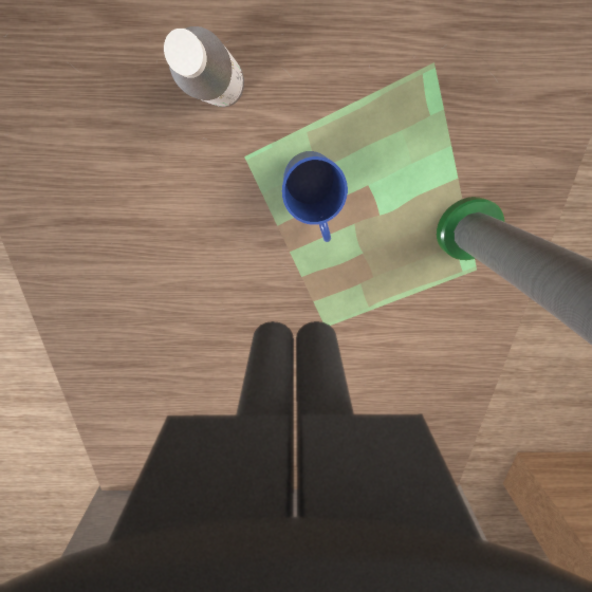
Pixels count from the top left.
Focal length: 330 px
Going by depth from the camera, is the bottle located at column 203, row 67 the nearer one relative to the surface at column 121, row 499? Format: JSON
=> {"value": true}
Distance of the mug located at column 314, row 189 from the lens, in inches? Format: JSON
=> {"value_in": 17.8}
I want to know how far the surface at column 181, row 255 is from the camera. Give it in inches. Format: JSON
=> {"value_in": 19.6}
